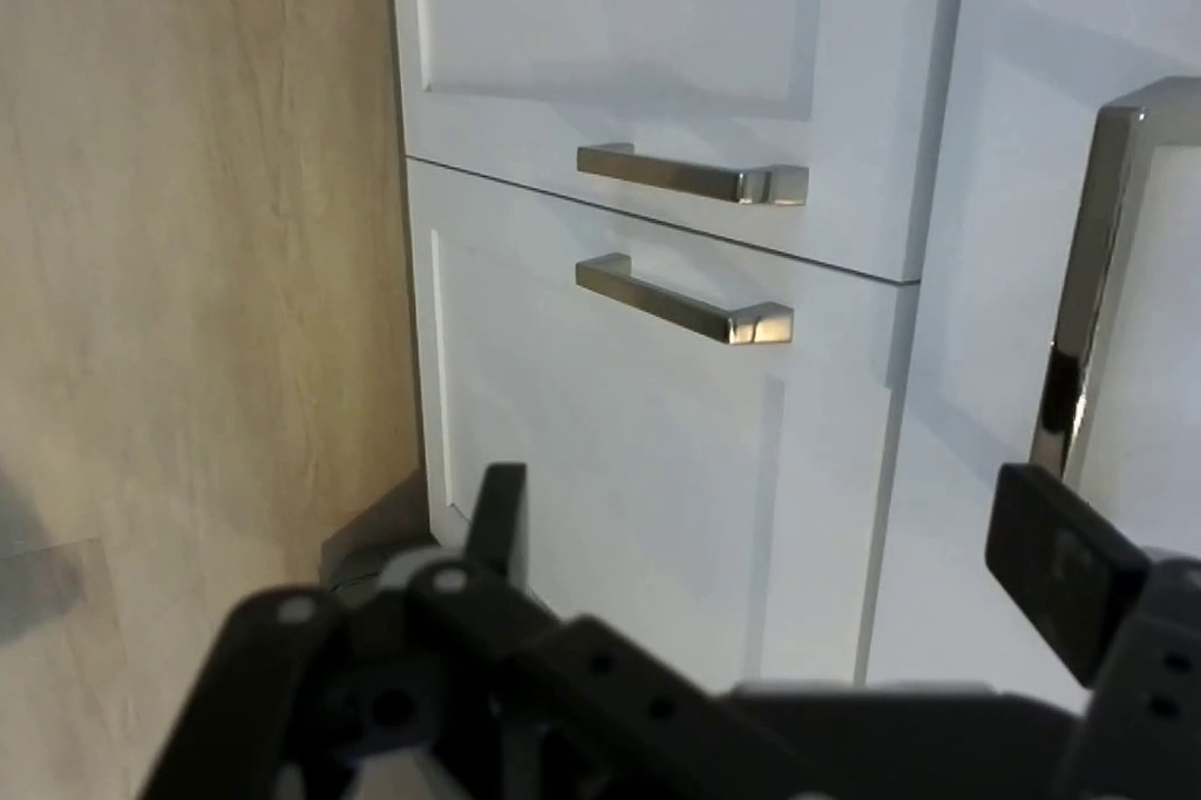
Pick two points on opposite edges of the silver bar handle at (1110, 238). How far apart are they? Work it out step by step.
True span: about 10.2 cm
Endpoints: (1033, 434), (1174, 76)
Span in the image = sqrt((1174 - 1033)^2 + (434 - 76)^2) = 385 px
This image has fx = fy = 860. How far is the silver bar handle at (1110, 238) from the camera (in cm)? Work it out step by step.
Distance from the camera = focal length * true span / span in the image = 860 * 10.2 / 385 = 22.8 cm
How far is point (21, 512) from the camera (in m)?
0.797
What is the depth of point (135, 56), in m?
0.730
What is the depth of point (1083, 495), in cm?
27.3
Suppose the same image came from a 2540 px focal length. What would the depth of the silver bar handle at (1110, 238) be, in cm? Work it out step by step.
Distance from the camera = focal length * true span / span in the image = 2540 * 10.2 / 385 = 67.3 cm
